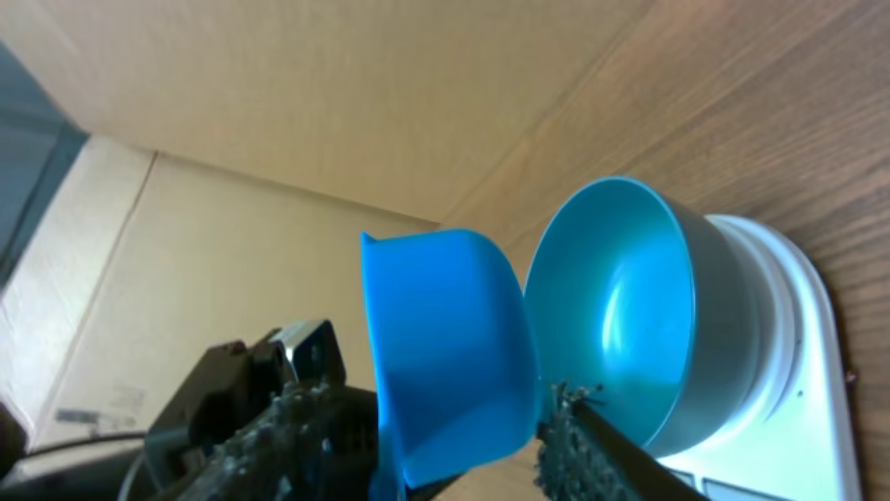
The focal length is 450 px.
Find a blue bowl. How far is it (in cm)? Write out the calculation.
Position in the image: (641, 297)
Opposite edges: (539, 243), (749, 384)
Size in pixels = √((749 - 539)² + (384 - 243)²) = 253 px
Actual size ≈ 15.8 cm
Distance from the camera = focal length × actual size / size in pixels = 450 × 15.8 / 253 = 28.1 cm
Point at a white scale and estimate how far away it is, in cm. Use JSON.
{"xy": [776, 457], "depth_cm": 22.5}
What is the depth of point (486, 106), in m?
0.632
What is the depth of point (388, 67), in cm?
58.0
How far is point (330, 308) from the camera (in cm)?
98.1
